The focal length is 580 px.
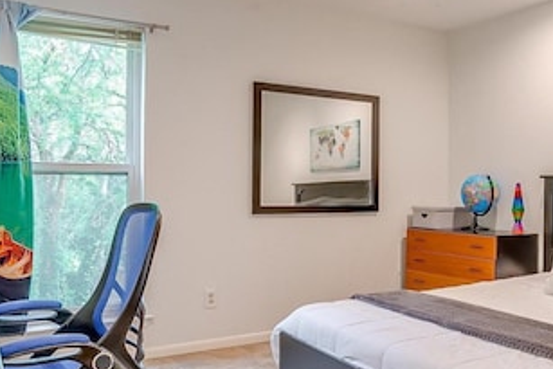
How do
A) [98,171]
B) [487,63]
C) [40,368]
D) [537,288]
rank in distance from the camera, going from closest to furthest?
[40,368] → [537,288] → [98,171] → [487,63]

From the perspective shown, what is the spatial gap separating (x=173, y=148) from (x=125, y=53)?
68cm

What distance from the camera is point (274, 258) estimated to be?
14.0 feet

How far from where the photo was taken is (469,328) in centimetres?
233

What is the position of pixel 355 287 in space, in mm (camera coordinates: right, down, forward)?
(647, 830, 4590)

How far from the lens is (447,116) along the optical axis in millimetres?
4976

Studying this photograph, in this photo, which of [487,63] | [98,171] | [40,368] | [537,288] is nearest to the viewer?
[40,368]

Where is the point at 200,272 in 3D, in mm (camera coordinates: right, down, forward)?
(-497, 603, 3989)

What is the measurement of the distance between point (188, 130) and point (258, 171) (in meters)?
0.57

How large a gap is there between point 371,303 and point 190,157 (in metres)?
1.67

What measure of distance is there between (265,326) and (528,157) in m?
2.33

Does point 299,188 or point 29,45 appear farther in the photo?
point 299,188

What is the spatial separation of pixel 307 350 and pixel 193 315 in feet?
4.50

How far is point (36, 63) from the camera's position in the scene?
12.0 feet

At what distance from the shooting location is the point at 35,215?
363 centimetres

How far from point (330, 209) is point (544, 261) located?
1.63m

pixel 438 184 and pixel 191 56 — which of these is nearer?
pixel 191 56

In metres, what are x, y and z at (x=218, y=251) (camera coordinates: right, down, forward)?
(-0.38, 0.46, 4.05)

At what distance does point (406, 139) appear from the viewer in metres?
4.80

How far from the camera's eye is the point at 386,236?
15.5 ft

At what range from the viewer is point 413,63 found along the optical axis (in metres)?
4.84

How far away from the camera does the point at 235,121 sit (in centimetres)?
412
